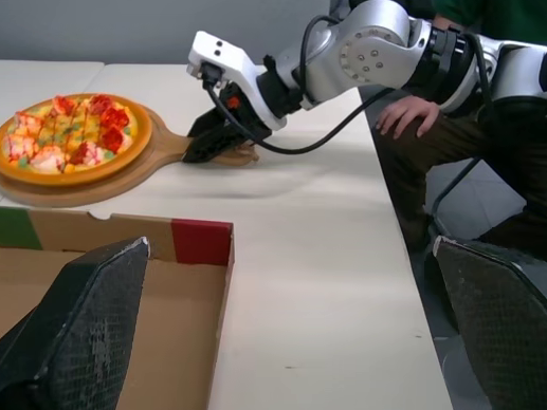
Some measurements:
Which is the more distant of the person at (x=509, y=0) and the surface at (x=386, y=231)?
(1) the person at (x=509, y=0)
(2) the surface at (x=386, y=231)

(1)

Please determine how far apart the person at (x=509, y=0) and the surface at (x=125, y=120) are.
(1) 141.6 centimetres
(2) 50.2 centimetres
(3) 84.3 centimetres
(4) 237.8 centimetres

(3)

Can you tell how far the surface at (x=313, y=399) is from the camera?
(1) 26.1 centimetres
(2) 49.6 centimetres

(1)

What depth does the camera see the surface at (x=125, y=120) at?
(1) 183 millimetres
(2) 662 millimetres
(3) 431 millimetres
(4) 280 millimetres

(3)

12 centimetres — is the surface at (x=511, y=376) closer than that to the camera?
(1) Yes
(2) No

(1)

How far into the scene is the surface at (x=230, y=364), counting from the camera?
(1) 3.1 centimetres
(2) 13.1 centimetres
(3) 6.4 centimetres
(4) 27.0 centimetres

(4)

